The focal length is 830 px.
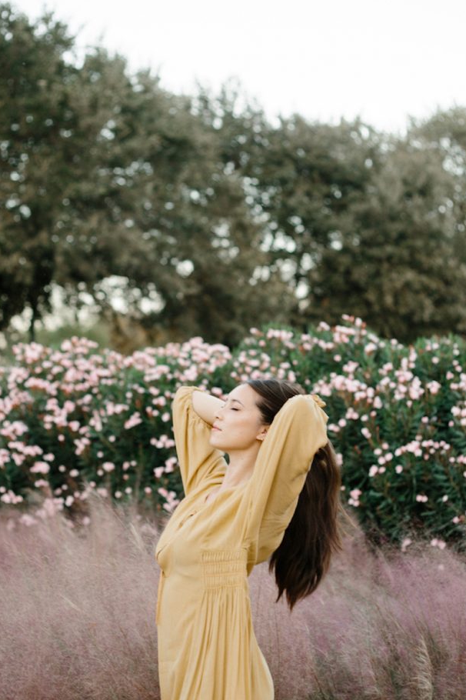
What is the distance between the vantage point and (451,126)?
102 feet

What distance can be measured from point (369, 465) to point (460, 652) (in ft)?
7.59

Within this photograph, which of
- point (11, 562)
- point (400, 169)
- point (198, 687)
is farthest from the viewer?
point (400, 169)

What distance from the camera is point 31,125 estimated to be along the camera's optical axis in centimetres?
2037

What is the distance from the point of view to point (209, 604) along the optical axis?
2.31m

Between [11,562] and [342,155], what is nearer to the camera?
[11,562]

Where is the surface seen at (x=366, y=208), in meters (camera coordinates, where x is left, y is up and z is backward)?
(-4.08, 4.34, -25.73)

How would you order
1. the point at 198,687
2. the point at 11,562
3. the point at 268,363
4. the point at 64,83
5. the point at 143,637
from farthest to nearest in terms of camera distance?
the point at 64,83 → the point at 268,363 → the point at 11,562 → the point at 143,637 → the point at 198,687

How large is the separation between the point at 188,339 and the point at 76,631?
20.0 meters

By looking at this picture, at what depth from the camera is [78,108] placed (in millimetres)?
20602

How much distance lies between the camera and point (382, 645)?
3.51 metres

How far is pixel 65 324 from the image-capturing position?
1087 inches

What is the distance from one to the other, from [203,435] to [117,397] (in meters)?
3.86

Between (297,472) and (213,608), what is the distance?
0.44 meters

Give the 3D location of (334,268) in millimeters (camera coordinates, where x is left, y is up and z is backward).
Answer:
(-3156, 2555, -26179)

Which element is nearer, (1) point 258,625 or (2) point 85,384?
(1) point 258,625

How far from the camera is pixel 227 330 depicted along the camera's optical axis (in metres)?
23.5

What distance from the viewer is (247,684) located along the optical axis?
2.23m

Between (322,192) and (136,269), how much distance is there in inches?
296

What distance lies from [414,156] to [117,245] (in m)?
11.1

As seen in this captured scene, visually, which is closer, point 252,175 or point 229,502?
point 229,502

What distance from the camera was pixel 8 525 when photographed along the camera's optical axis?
5612 millimetres

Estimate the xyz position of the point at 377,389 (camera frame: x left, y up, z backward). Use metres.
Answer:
(-1.01, -0.28, -5.84)
